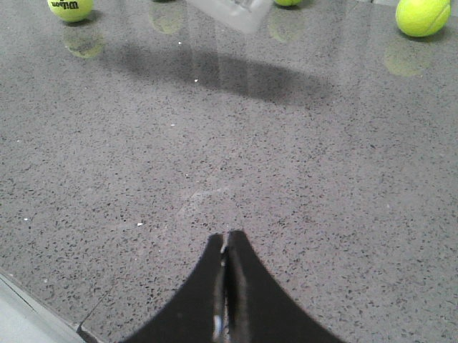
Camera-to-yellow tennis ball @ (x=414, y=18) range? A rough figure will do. 19 in.
